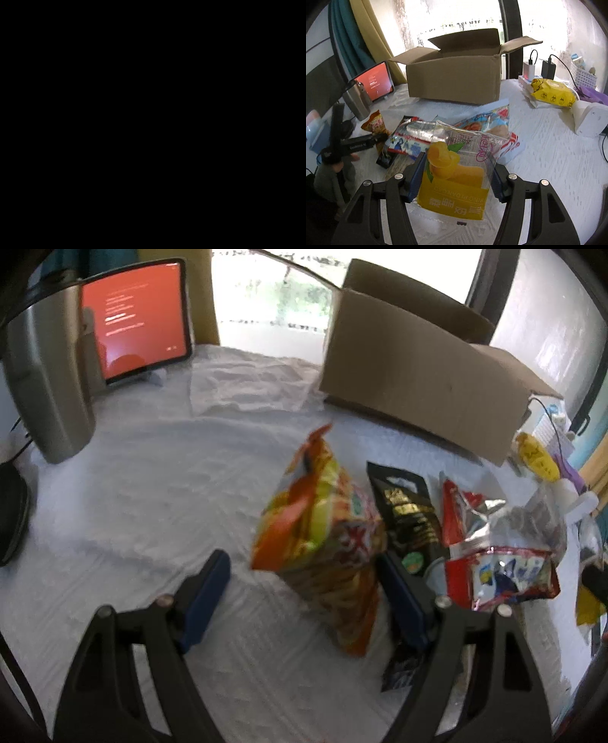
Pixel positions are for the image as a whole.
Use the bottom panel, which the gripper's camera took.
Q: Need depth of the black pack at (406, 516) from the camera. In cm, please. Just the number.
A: 12.9
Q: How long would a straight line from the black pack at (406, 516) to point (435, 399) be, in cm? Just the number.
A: 14.5
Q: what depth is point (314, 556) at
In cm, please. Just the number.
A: 6.8
